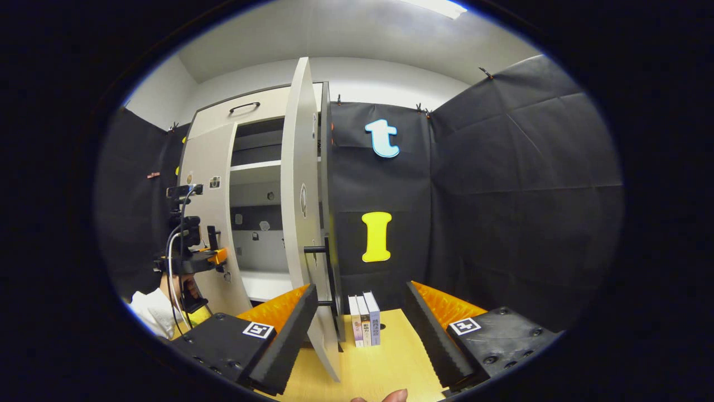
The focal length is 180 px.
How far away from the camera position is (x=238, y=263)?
59.7cm

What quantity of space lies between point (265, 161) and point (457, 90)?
168.4 centimetres

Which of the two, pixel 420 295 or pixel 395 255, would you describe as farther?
pixel 395 255

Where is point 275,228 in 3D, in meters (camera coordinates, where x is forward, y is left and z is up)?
(0.632, 0.316, -0.099)

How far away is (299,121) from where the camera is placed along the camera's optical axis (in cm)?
18.0

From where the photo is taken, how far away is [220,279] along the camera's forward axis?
1.054ft

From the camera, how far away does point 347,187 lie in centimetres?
81.4

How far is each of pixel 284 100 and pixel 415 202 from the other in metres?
0.759

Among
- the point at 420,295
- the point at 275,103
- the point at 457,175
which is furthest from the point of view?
the point at 457,175

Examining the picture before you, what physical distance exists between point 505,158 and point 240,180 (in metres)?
0.931

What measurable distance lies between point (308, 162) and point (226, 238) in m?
0.287

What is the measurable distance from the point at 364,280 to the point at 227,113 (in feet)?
3.135

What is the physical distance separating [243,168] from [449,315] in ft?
1.638

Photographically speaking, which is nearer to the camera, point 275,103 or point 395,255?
point 275,103

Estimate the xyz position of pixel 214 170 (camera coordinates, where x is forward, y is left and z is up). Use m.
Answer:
(0.332, 0.359, 0.101)

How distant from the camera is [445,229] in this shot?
77.0 centimetres

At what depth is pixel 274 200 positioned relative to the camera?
63.6 centimetres

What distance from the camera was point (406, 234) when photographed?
2.788 ft

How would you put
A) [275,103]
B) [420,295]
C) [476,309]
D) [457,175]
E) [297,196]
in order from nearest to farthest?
1. [476,309]
2. [420,295]
3. [297,196]
4. [275,103]
5. [457,175]

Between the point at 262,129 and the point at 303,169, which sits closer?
the point at 303,169

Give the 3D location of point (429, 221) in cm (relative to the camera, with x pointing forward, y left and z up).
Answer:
(87.3, -37.3, -9.7)

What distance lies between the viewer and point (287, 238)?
159mm

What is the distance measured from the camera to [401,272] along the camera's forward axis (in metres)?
0.836
